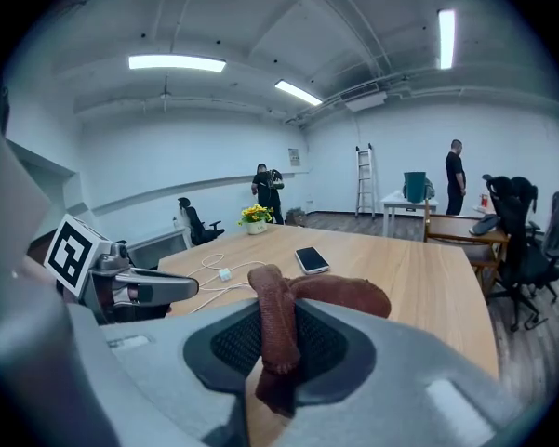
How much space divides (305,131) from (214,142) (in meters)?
3.17

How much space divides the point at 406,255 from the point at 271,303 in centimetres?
50.2

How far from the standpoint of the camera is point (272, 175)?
2.58m

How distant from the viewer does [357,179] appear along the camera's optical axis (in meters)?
3.37

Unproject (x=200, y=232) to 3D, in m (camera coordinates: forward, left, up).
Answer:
(2.181, 1.326, -0.150)

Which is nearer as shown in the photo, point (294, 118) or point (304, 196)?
point (294, 118)

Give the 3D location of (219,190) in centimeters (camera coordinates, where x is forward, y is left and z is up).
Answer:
(279.4, 124.8, 70.6)

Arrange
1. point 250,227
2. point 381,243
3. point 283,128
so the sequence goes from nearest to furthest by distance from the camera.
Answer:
point 381,243
point 250,227
point 283,128

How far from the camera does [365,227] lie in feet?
8.89

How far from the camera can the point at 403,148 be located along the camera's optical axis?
238.5 cm

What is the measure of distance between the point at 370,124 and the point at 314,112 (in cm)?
149.8

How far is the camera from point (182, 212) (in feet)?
7.23

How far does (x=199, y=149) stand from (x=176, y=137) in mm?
514

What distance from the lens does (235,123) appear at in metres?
2.80

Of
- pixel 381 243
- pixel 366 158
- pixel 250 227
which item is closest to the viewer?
pixel 381 243

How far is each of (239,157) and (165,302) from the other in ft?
10.99

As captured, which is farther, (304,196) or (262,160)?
(304,196)

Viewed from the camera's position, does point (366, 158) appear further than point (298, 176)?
No

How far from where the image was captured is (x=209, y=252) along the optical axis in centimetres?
67.9

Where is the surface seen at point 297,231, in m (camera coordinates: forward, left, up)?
(0.781, -0.099, -0.047)

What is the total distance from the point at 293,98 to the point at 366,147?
223.6 centimetres

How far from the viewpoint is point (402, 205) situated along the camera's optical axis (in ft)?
3.65

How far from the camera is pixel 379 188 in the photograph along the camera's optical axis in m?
3.04
